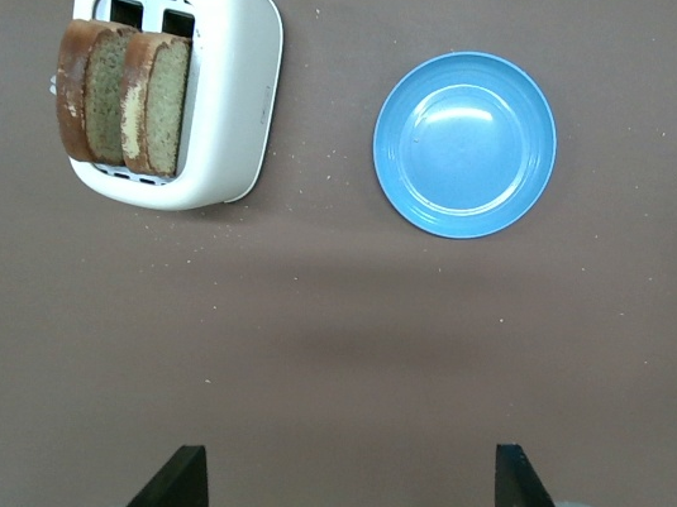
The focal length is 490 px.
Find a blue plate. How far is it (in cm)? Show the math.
Location: (465, 134)
Edge pixels: (465, 52), (465, 237)
Apparent span = 237 - 52 = 185 px
Actual span ≈ 19.7 cm
Depth = focal length * actual span / apparent span = 490 * 19.7 / 185 = 52.2 cm
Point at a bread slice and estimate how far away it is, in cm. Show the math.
Location: (158, 56)
Edge pixels: (143, 174), (160, 33)
Apparent span = sqrt((160 - 143)^2 + (174 - 33)^2) = 142 px
Actual span ≈ 10.0 cm
Depth = focal length * actual span / apparent span = 490 * 10.0 / 142 = 34.5 cm
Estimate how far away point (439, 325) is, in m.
0.60
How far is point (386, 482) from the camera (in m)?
0.66
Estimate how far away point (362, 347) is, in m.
0.61
